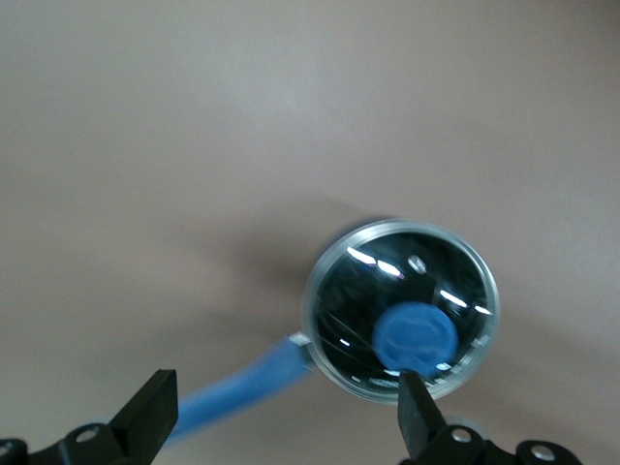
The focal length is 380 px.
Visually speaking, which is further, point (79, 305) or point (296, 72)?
point (79, 305)

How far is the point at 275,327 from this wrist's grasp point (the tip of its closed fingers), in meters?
0.26

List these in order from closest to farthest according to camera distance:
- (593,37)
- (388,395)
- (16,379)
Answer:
(388,395)
(593,37)
(16,379)

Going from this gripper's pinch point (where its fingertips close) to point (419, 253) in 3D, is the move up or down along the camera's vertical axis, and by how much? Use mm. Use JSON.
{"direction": "up", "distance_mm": 48}

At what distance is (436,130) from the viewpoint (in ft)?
1.26

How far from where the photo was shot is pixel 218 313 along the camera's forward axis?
413 millimetres

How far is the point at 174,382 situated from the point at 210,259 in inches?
10.16

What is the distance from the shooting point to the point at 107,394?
1.400 feet

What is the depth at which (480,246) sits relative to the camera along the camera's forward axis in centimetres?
40.6

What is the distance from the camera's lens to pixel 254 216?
396 mm

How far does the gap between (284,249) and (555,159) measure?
0.30m

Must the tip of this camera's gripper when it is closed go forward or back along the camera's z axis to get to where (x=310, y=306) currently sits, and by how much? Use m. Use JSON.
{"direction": "forward", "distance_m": 0.161}

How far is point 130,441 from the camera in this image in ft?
0.37

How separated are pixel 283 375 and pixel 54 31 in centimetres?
39.3

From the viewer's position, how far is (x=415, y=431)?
0.12 meters

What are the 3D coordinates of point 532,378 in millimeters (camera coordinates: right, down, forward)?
(256, 165, 434)

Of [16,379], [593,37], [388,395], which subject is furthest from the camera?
[16,379]

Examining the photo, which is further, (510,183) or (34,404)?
(34,404)

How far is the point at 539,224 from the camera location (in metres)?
0.40

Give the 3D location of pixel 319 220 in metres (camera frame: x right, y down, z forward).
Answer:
(0.007, -0.017, 0.398)

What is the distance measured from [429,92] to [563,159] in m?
0.16

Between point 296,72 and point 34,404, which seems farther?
point 34,404

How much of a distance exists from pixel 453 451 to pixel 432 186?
0.33 metres

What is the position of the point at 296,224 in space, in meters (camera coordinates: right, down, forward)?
(-0.017, -0.013, 0.398)

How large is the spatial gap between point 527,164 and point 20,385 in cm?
60.8

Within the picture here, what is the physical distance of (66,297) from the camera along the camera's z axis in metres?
0.41

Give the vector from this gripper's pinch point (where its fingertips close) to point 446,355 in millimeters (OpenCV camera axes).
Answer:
(109, 25, 112)
